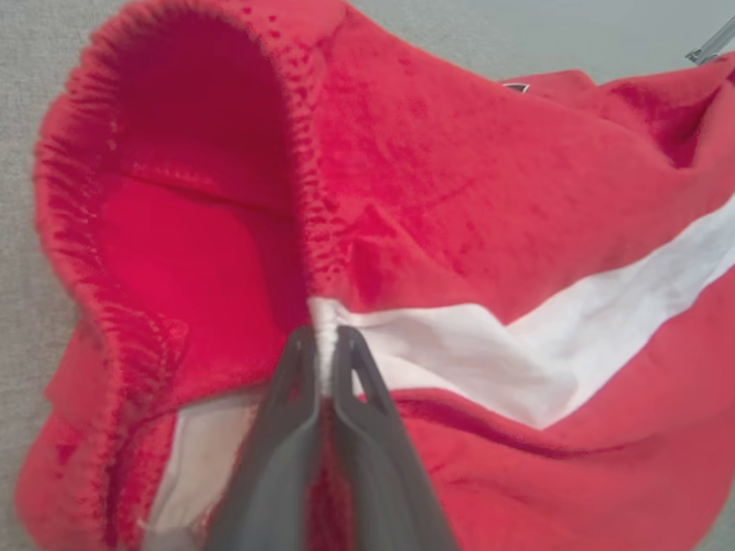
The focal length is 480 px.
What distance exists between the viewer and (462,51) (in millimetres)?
311

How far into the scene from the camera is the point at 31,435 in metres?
0.100

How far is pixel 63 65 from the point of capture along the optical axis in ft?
0.528

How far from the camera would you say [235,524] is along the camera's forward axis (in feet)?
0.195

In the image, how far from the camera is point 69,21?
0.177m

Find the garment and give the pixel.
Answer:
(453, 227)

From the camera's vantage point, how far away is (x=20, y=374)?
0.341ft

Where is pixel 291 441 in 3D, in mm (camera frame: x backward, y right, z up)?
(-73, -12, -26)

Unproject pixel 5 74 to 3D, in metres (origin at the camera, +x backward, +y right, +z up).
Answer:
(-0.149, -0.117, 0.066)

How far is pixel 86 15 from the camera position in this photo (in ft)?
0.601

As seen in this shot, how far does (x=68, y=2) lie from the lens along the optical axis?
185 mm
